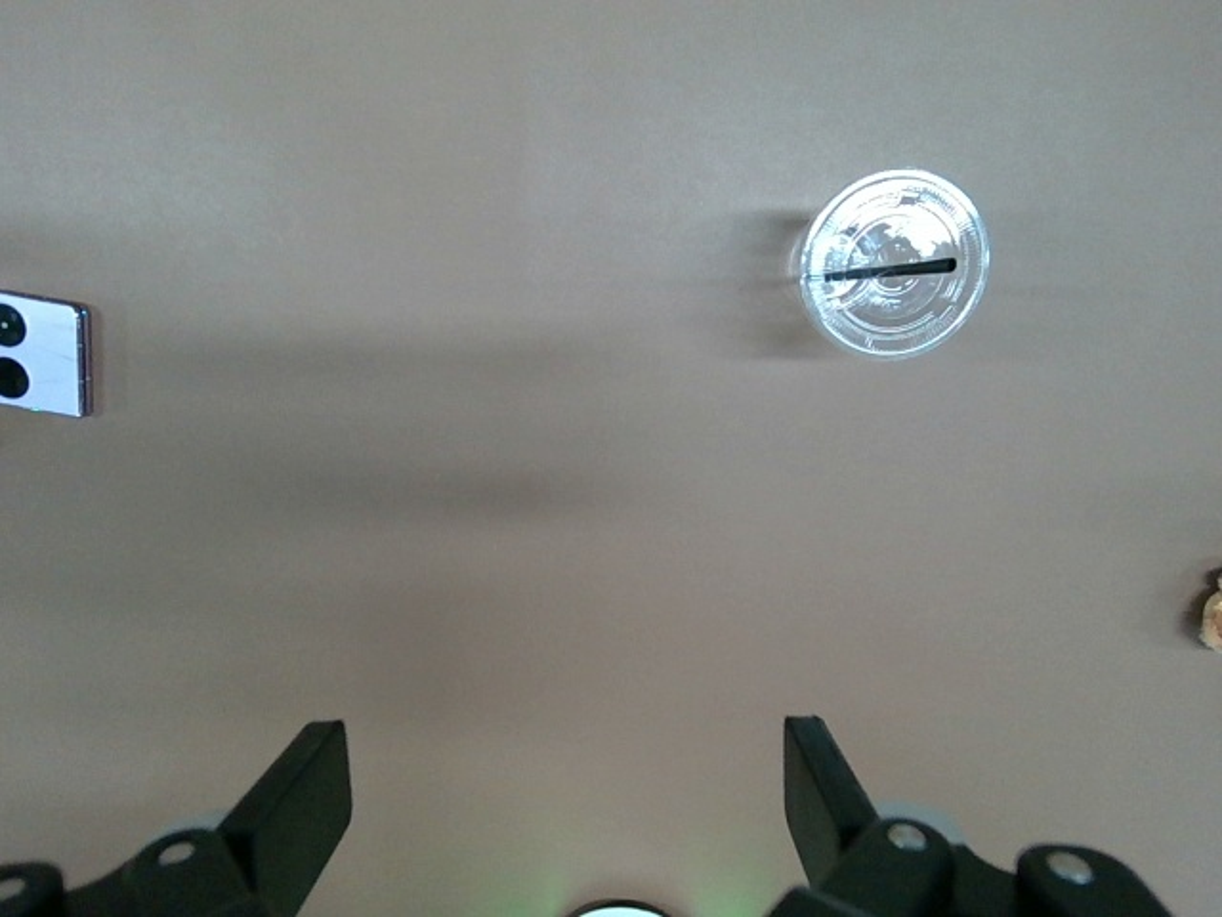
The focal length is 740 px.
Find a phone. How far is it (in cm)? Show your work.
Pixel: (41, 354)
Edges: (46, 298), (46, 411)
Apparent size = 411 − 298 = 113 px
Physical size ≈ 8.6 cm
Distance = focal length × physical size / apparent size = 740 × 8.6 / 113 = 56.3 cm
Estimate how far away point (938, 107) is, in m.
0.488
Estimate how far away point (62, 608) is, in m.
0.624
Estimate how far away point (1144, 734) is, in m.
0.605
